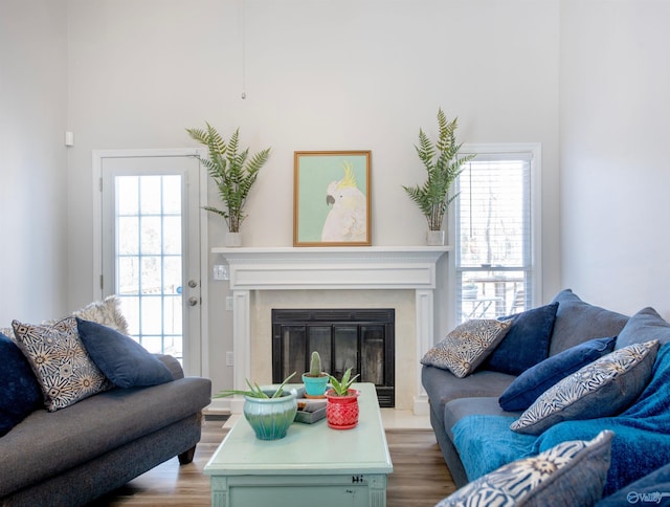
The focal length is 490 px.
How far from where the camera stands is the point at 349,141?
13.4ft

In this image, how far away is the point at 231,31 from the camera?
4.12 metres

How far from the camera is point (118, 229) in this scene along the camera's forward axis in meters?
4.19

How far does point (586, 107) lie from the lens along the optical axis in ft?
11.5

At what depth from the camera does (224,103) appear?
13.5 ft

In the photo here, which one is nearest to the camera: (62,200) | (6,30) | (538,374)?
(538,374)

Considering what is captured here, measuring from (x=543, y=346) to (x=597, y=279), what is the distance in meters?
0.89

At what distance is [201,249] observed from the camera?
413 centimetres

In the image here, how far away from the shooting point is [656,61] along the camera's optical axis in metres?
2.62

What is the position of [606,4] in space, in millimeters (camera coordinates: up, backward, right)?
(1615, -3197, 1764)

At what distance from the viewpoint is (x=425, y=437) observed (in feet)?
11.1

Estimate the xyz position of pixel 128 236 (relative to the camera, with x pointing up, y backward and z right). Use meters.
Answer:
(0.15, -4.18, -1.75)

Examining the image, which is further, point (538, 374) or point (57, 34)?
point (57, 34)

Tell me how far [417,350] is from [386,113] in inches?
76.8

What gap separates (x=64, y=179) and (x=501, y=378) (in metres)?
3.76

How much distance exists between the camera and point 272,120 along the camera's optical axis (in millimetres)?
4109

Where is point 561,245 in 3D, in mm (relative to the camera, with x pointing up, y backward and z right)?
(64, -3998, 1840)

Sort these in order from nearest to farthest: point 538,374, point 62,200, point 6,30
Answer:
point 538,374, point 6,30, point 62,200

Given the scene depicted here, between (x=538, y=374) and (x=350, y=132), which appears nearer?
(x=538, y=374)

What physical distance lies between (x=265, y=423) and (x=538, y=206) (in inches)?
118

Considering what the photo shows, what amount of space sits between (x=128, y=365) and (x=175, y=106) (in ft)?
8.02

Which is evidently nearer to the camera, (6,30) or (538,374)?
(538,374)

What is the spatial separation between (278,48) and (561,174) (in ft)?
8.34
